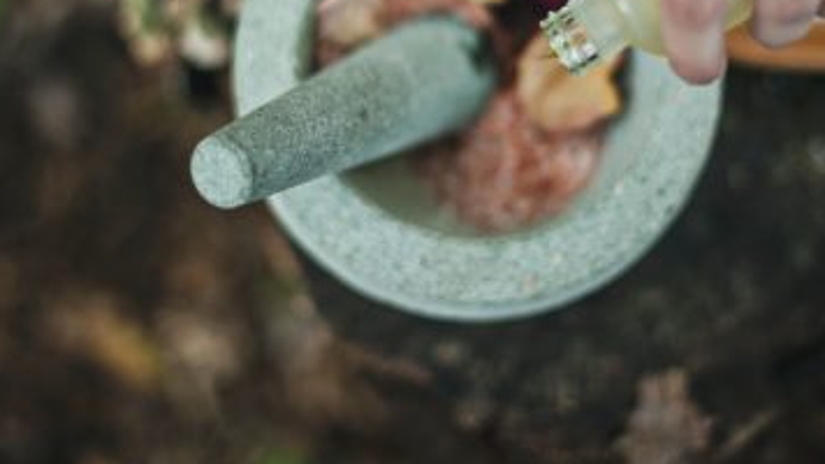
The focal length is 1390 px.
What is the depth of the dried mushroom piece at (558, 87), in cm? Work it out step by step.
Endpoints: (514, 89), (618, 89)
True size ≈ 3.5 cm
Size in pixels = 618 - 514 = 104 px
Depth = focal length * true size / size in pixels = 1390 * 3.5 / 104 = 46.8 cm
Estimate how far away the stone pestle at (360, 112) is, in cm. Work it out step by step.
Endpoints: (191, 179), (485, 52)
True size ≈ 9.8 cm
Size in pixels = sqrt((485 - 191)^2 + (179 - 52)^2) = 320 px
Depth = focal length * true size / size in pixels = 1390 * 9.8 / 320 = 42.6 cm
